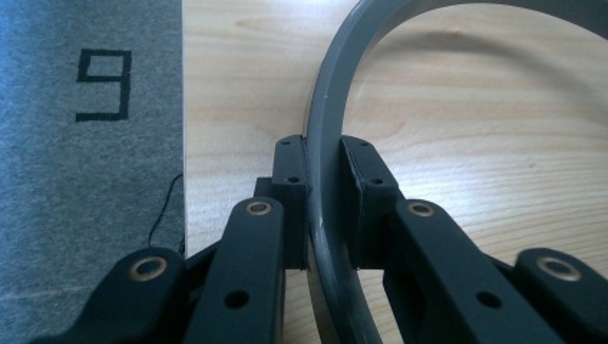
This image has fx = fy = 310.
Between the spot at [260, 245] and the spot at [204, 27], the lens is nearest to the spot at [260, 245].
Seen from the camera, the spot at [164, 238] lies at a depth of 70.0 cm.
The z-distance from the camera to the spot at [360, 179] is 8.1 cm.
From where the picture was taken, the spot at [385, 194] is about 7.9 cm away.
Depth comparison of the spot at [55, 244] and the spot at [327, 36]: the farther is the spot at [55, 244].
